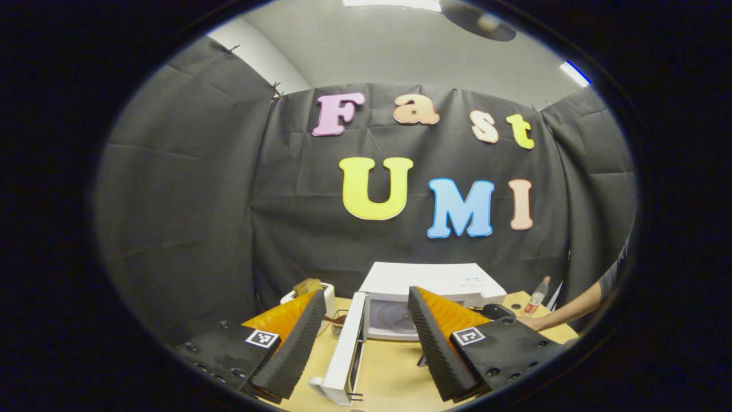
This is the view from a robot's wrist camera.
(1) Distance of the point at (380, 336) from the lens (cm)? A rough figure will do.
Solution: Around 51 cm
(2) In terms of depth, which comes first from the camera: the point at (253, 174) or the point at (341, 313)?
Solution: The point at (341, 313)
(3) Quick one: depth of the point at (380, 131) (cm)? A rough figure will do.
Solution: Around 86 cm
